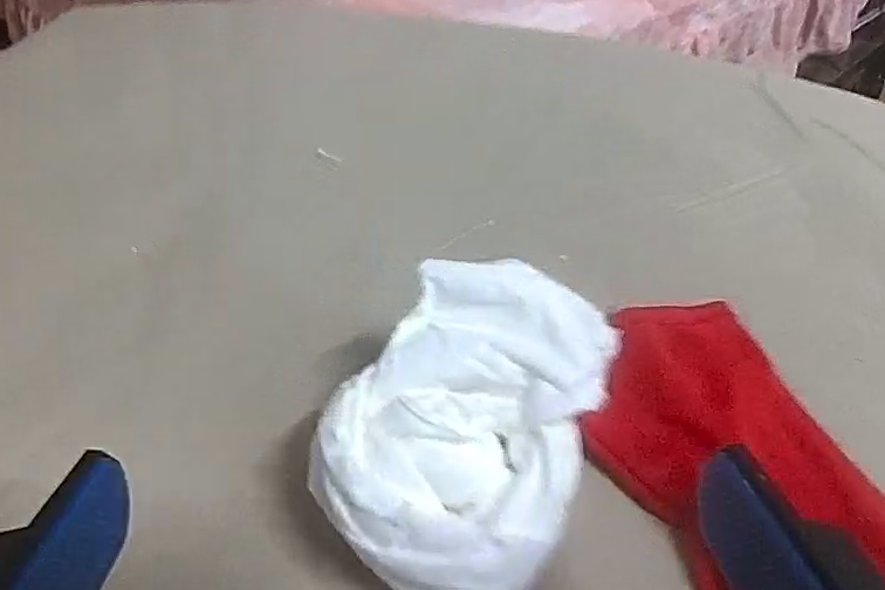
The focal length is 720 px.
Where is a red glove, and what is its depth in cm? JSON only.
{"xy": [692, 391], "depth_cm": 17.1}
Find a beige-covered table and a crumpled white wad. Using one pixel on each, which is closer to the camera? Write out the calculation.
Beige-covered table: pixel (205, 212), depth ≈ 23.7 cm
Crumpled white wad: pixel (462, 446), depth ≈ 13.4 cm
Compare the depths: 13.4 < 23.7
Closer: crumpled white wad
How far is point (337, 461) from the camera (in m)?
0.135
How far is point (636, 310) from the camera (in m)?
0.187
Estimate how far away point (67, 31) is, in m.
0.343
